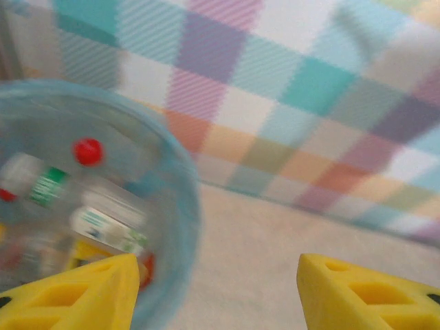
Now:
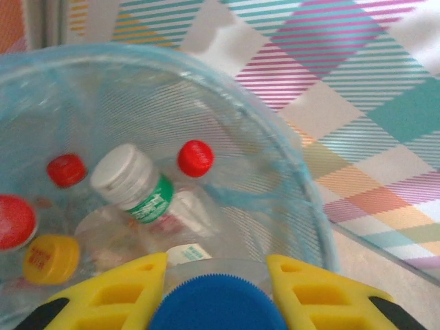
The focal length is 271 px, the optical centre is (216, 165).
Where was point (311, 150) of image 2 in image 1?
[257, 146]
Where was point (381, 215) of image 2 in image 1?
[355, 191]
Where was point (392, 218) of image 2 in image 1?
[367, 192]
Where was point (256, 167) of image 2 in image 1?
[160, 156]
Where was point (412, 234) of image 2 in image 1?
[395, 203]
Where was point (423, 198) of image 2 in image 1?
[377, 162]
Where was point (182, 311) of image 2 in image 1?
out of view
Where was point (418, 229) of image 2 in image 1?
[396, 196]
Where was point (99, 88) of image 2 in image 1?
[25, 126]
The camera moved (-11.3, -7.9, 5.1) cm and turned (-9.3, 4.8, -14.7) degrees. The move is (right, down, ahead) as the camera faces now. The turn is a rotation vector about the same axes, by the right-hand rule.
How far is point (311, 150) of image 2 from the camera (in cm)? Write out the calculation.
Match in image 1: (257, 146)
Lens distortion: small
Corrected for the turn = (257, 146) rotated by (9.3, -4.8, 14.7) degrees = (244, 110)
Shift in x = 244 - 311 = -67 px
Pixels from centre = 244 - 216 = 28 px
Depth = (focal length · move right - pixels from centre · move ahead) / shift = (271 · (-11.3) - 28 · 5.1) / (-67) = (-3062.3 - 142.8) / (-67) = -3205.1 / (-67) = 47.8 cm
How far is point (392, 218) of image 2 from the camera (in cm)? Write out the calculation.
Match in image 1: (367, 192)
Lens distortion: small
Corrected for the turn = (367, 192) rotated by (9.3, -4.8, 14.7) degrees = (331, 181)
Shift in x = 331 - 392 = -61 px
Pixels from centre = 331 - 216 = 115 px
Depth = (focal length · move right - pixels from centre · move ahead) / shift = (271 · (-11.3) - 115 · 5.1) / (-61) = (-3062.3 - 586.5) / (-61) = -3648.8 / (-61) = 59.8 cm
